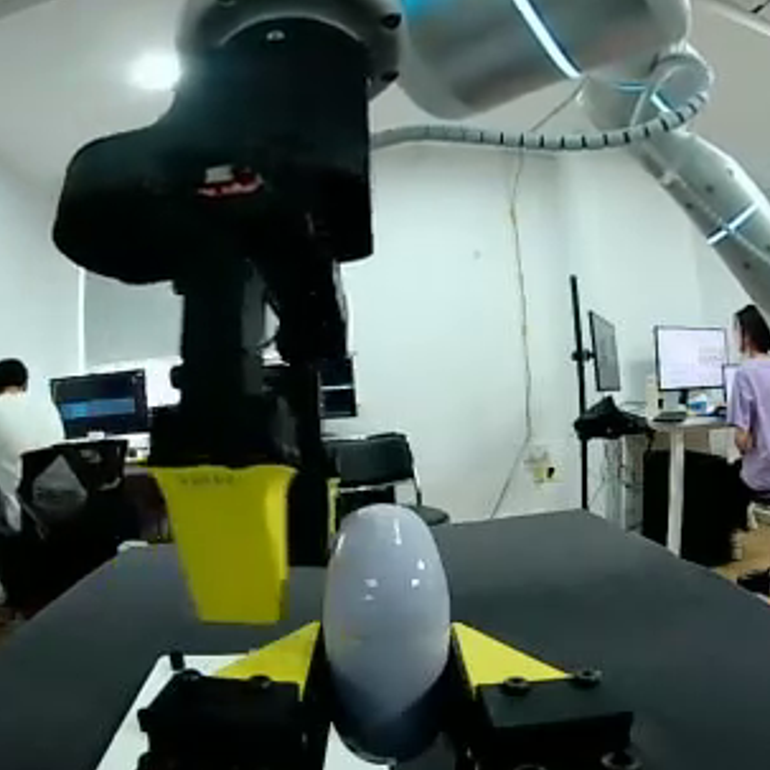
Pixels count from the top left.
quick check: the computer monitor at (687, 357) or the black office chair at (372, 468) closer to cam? black office chair
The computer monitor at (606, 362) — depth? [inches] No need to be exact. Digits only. 90
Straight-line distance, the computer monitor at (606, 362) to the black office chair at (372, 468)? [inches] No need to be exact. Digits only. 50
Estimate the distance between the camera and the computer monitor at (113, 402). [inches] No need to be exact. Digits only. 104
